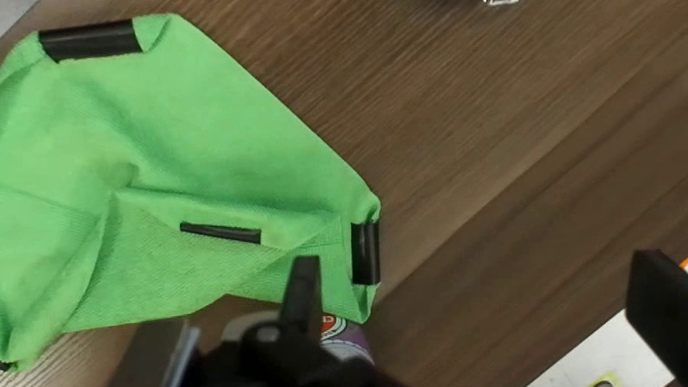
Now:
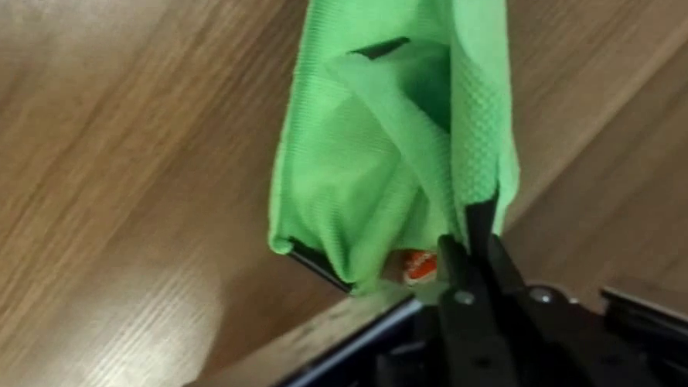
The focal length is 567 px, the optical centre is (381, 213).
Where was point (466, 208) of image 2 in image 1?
moved
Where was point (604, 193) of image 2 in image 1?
[442, 284]
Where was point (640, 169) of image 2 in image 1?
[470, 267]
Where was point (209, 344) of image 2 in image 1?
[94, 386]
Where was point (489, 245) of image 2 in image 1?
on the gripper
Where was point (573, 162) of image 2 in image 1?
[421, 258]
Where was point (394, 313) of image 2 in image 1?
on the gripper
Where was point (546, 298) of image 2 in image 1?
on the gripper
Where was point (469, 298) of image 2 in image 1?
on the gripper
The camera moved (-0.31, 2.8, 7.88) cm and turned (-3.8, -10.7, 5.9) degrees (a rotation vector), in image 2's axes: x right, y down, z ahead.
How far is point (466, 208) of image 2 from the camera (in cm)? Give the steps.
Match in image 1: it moved, so can't triangulate
Estimated depth ≈ 15.2 cm
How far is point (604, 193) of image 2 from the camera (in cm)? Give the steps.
Match in image 1: (442, 284)
Lens distortion: small
With the camera's turn undone = (442, 284) rotated by (3.8, 10.7, -5.9) degrees = (557, 236)
Parallax in x = 557 − 604 = -47 px
Pixels from centre = 557 − 381 = 176 px
Depth = (focal length × move right − pixels from centre × move ahead) ÷ parallax = (567 × (-0.31) − 176 × 7.88) ÷ (-47) = (-175.77 − 1386.88) ÷ (-47) = -1562.65 ÷ (-47) = 33.2 cm
